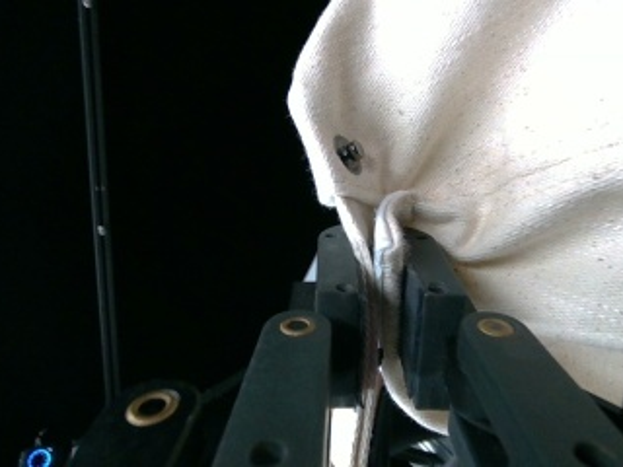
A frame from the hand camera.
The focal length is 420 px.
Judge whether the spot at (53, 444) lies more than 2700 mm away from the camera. No.
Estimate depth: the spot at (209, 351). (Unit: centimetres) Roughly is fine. 127 cm.
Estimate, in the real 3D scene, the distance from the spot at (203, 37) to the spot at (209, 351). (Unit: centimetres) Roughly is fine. 87 cm.
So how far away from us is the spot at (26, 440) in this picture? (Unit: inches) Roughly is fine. 45 in.
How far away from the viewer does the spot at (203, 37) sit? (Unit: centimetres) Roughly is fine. 108 cm.
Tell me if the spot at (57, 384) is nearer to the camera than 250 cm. Yes.
